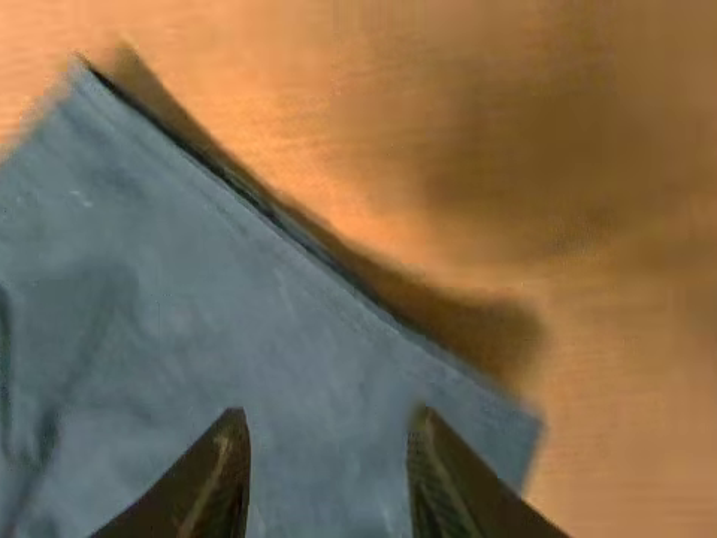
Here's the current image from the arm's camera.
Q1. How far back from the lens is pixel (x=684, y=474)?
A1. approximately 20.4 centimetres

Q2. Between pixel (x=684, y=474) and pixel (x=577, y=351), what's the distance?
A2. approximately 6.3 centimetres

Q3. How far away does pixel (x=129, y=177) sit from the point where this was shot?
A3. approximately 23.1 centimetres

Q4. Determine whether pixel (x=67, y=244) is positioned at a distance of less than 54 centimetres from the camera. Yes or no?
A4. yes

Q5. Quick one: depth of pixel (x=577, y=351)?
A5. approximately 21.0 centimetres

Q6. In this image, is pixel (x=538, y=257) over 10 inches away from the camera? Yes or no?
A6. no

